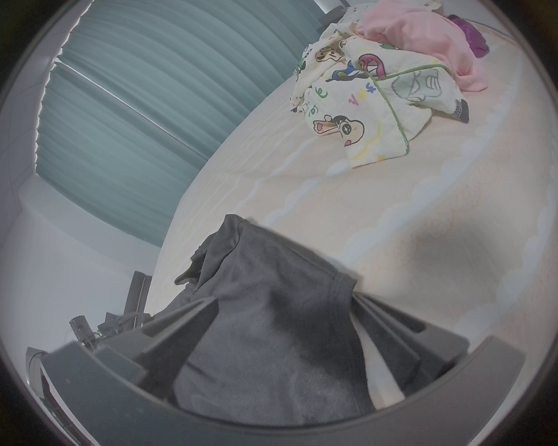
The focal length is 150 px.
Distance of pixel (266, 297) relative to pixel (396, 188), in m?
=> Approximately 0.123 metres.
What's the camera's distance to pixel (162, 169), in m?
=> 1.237 metres.
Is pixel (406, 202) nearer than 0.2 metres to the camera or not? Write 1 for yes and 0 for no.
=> 1
